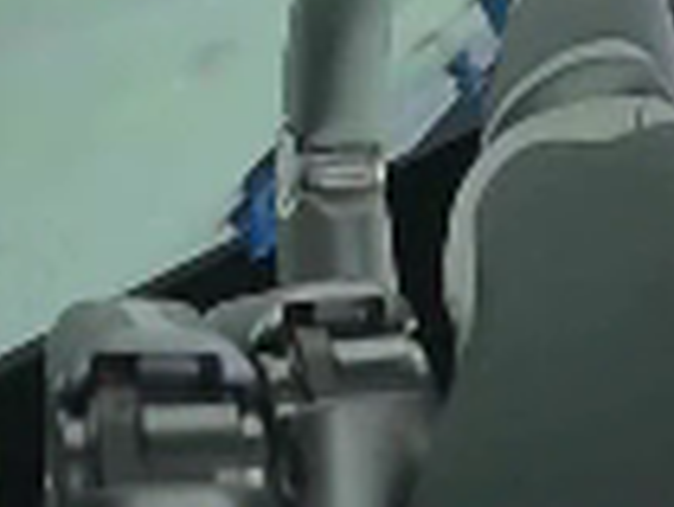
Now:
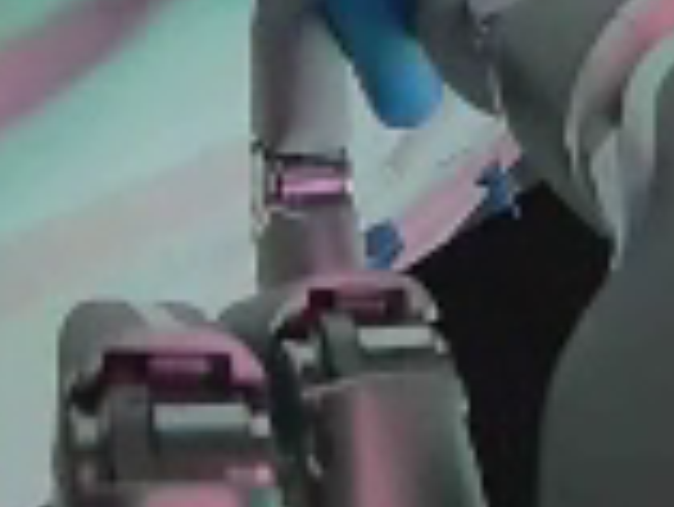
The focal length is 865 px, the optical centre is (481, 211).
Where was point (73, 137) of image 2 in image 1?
out of view
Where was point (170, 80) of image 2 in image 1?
out of view
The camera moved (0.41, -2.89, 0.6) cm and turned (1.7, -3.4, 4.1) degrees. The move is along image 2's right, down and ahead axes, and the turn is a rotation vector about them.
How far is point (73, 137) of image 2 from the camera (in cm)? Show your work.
Same point in image 1: out of view, so can't triangulate
Depth by eye: about 14.6 cm
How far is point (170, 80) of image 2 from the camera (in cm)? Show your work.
Same point in image 1: out of view, so can't triangulate
Depth by eye: about 15.7 cm
